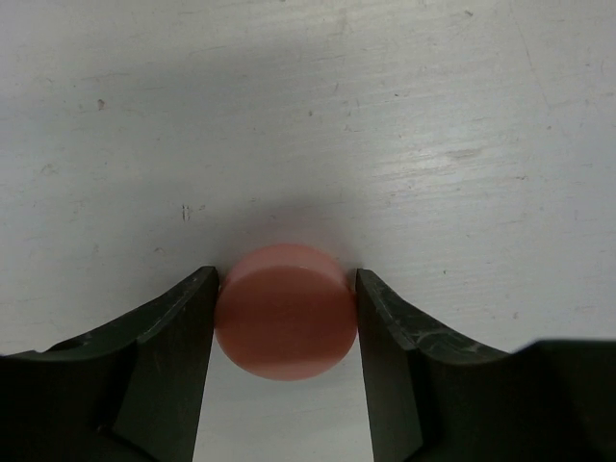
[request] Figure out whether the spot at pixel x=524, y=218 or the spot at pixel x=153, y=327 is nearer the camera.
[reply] spot at pixel x=153, y=327
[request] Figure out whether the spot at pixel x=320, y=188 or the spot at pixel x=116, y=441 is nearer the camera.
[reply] spot at pixel x=116, y=441
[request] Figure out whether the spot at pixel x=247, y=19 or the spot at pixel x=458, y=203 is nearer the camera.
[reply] spot at pixel x=247, y=19
